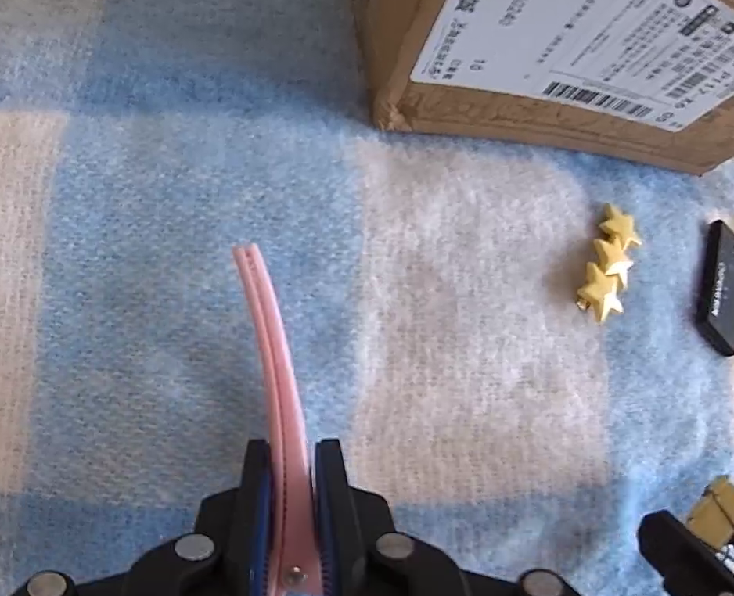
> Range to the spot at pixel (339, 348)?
Approx. 0.148 m
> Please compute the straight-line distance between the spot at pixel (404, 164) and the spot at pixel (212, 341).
Approx. 0.091 m
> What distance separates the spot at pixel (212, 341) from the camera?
Approx. 0.139 m
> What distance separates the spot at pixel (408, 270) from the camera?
Approx. 0.159 m
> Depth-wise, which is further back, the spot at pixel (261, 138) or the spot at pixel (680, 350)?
The spot at pixel (680, 350)
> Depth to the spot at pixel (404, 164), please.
Approx. 0.169 m
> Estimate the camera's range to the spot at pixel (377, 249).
Approx. 0.158 m
